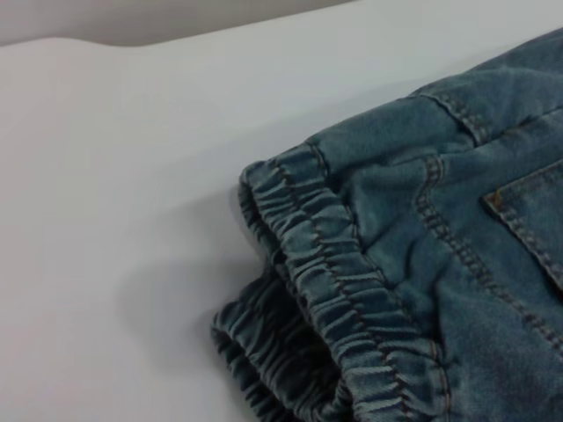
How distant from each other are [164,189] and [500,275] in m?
0.17

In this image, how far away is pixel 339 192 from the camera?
23.8 centimetres

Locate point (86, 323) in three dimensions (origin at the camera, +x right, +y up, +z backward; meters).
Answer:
(-0.087, -0.051, -0.248)

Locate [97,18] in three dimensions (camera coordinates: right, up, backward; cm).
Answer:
(-10.7, 11.8, -32.7)

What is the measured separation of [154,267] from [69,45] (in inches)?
6.29

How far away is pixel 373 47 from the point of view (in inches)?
14.09

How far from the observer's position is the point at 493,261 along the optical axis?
0.26 meters

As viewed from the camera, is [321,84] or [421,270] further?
[321,84]

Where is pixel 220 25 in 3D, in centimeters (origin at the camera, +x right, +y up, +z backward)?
(-3.7, 12.8, -36.7)

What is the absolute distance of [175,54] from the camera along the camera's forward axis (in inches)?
13.30

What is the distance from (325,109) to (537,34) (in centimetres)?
17.4

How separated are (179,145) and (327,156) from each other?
0.10m

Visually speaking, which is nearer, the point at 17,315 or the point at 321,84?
the point at 17,315

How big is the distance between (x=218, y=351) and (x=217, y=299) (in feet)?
0.09

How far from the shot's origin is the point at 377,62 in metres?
0.35

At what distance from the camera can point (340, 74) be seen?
34.3 centimetres

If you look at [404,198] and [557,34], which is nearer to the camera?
[404,198]

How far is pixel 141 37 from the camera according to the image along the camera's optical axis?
35.0 centimetres

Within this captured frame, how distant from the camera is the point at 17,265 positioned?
0.26 metres

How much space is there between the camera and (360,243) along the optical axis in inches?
9.07
